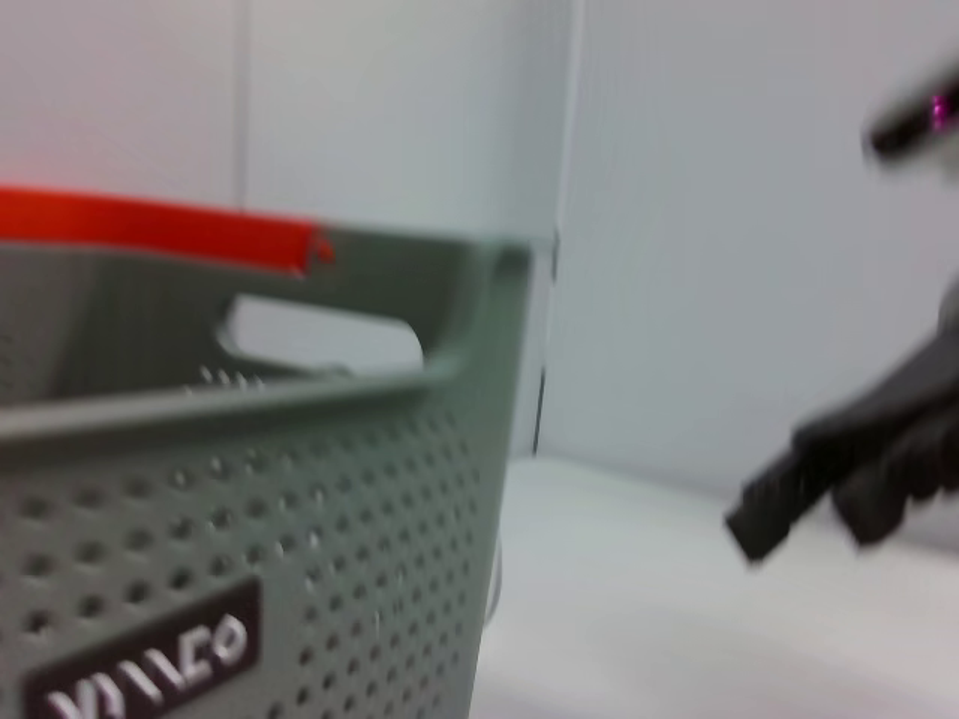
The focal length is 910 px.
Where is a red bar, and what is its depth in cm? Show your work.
Location: (38, 216)
Opposite edges: (155, 251), (161, 202)
Span in pixels = √((161 - 155)² + (251 - 202)²) = 49 px
Actual span ≈ 2.3 cm
Depth = focal length · actual span / span in pixels = 910 · 2.3 / 49 = 42.7 cm
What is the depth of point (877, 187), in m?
0.73
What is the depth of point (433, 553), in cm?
27.7
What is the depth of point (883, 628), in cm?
54.2
